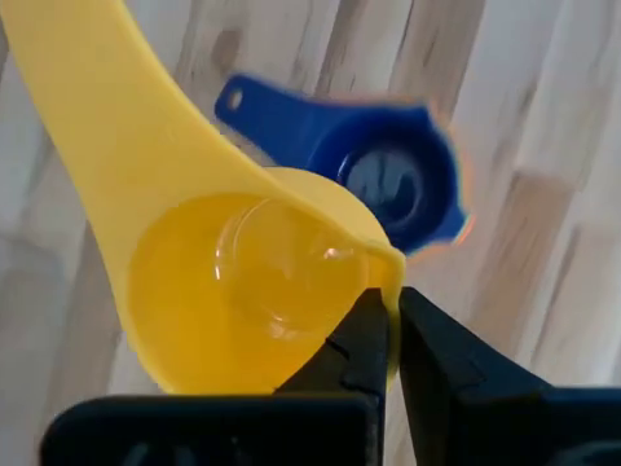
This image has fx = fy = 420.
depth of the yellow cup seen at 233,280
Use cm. 13.0
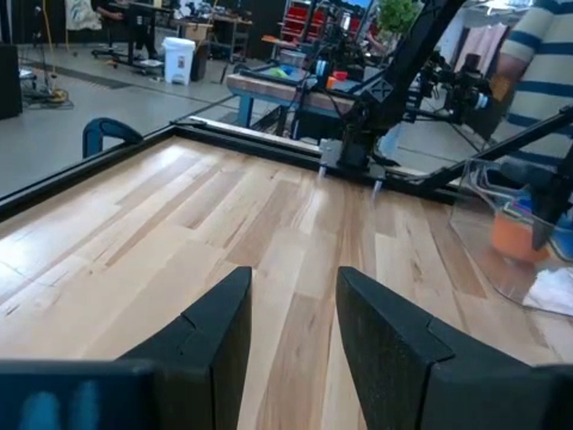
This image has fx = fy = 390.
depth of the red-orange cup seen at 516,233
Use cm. 52.9
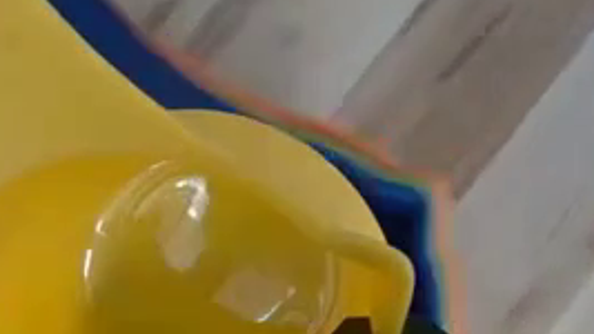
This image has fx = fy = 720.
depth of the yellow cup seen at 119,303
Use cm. 12.6
